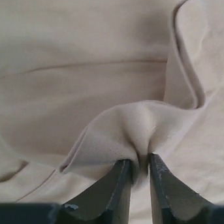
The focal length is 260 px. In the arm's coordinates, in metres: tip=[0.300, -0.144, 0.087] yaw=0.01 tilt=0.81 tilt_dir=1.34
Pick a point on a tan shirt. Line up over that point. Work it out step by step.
Tan shirt: at (141, 133)
Going straight down, the gripper lands at: (139, 159)
Gap right in the image ~ -0.001 m
Gap up in the image ~ 0.016 m
Image right, in the arm's axes = (cos(yaw), sin(yaw)) = (cos(0.01), sin(0.01)) = (1.000, 0.010)
Image up, in the arm's axes = (-sin(yaw), cos(yaw)) = (-0.010, 1.000)
Move = gap right * image right + gap up * image up = -0.001 * (1.000, 0.010) + 0.016 * (-0.010, 1.000) = (-0.001, 0.016) m
Target = tip + move = (0.300, -0.144) + (-0.001, 0.016) = (0.299, -0.128) m
Length of the move = sqrt((-0.001)**2 + 0.016**2) = 0.016 m
Lined up before the move (within 0.02 m)? 0.016 < 0.02, so yes
